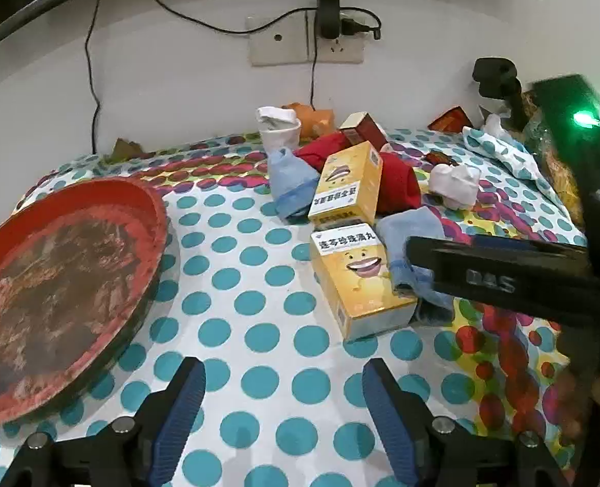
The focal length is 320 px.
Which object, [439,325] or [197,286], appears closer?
[439,325]

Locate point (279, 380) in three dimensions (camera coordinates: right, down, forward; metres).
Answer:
(-0.013, 0.087, 0.186)

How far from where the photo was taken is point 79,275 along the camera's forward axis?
10.28 inches

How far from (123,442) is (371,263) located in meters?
0.193

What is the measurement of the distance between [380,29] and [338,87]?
12.3 centimetres

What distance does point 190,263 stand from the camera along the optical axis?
27.0 centimetres

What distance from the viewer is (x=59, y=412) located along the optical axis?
0.508 feet

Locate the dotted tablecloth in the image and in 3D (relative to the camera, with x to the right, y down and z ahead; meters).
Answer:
[237, 313], at (-0.047, 0.052, 0.228)

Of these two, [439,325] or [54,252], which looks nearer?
[439,325]

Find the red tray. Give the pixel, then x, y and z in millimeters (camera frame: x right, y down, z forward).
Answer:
(47, 293), at (-258, 44, 243)

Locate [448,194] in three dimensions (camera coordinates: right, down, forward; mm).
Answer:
(156, -54, 302)

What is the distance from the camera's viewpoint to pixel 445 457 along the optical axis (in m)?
0.058

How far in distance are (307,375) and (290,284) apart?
81 mm

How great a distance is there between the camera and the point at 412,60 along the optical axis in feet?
1.412

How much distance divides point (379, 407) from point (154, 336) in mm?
180

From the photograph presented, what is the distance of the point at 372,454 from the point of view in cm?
14.7

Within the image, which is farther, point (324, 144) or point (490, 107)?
point (490, 107)

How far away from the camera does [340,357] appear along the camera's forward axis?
19.8 centimetres

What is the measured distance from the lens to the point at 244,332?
0.214m
